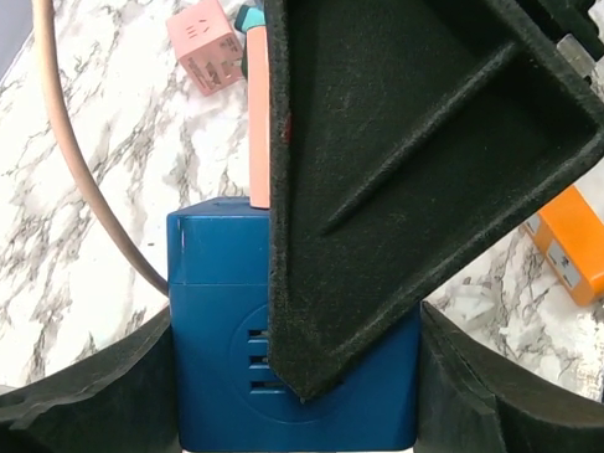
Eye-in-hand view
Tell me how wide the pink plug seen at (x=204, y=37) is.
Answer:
around 0.059 m
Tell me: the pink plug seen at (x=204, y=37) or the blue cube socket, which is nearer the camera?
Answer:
the blue cube socket
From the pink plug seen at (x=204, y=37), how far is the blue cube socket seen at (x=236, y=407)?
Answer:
around 0.439 m
